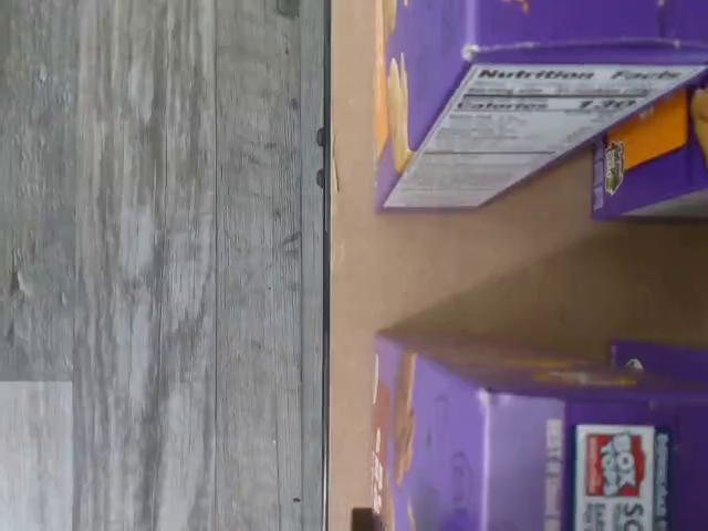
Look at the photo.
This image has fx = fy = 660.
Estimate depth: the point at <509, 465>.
4.2 in

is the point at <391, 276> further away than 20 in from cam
No

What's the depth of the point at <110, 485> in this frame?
14.3 in

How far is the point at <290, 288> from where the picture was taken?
14.7 in

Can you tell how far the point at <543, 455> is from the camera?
4.2 in

